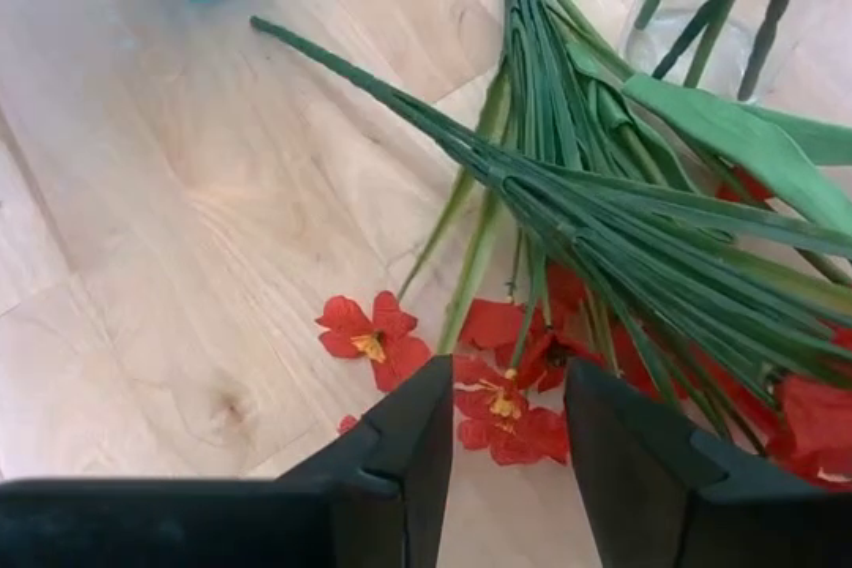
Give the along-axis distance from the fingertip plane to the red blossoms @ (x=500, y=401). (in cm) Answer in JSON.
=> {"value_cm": 3.8}
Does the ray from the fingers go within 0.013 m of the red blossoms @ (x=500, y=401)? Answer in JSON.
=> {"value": false}
